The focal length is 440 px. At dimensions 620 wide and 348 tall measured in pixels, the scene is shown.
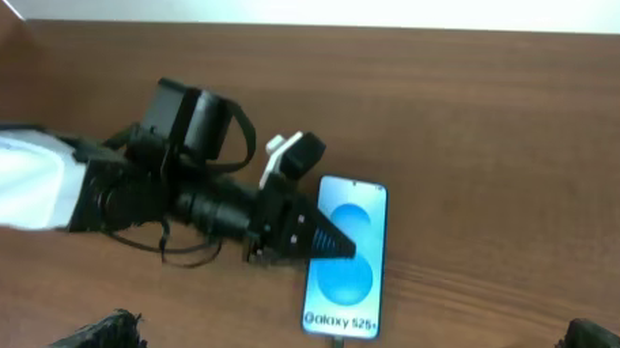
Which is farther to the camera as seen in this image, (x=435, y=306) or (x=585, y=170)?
(x=585, y=170)

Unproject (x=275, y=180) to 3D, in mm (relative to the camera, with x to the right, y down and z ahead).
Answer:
(-30, 5, 397)

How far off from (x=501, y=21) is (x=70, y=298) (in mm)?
663

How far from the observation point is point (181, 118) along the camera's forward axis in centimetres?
37.2

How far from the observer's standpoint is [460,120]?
542mm

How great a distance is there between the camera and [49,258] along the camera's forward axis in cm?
57.9

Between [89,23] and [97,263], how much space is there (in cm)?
56.6

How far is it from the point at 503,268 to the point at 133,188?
342 millimetres

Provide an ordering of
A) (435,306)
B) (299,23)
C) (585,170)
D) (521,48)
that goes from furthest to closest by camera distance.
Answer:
(299,23), (521,48), (585,170), (435,306)

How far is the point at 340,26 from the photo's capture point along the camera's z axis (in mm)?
714

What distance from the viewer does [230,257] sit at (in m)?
0.511

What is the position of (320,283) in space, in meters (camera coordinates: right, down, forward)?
(0.010, 0.103, 0.416)

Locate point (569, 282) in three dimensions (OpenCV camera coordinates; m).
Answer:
(0.247, 0.103, 0.397)

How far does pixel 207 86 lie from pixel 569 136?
51.7 cm

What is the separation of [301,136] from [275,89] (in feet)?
0.767

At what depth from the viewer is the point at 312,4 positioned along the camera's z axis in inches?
27.69

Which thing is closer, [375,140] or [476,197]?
[476,197]

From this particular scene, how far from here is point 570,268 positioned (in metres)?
0.403

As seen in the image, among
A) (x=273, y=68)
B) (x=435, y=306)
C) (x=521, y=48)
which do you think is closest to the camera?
(x=435, y=306)

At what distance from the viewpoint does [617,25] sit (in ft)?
1.808

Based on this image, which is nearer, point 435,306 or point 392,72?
point 435,306

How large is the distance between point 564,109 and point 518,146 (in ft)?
0.271

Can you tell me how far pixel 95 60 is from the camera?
0.828 m
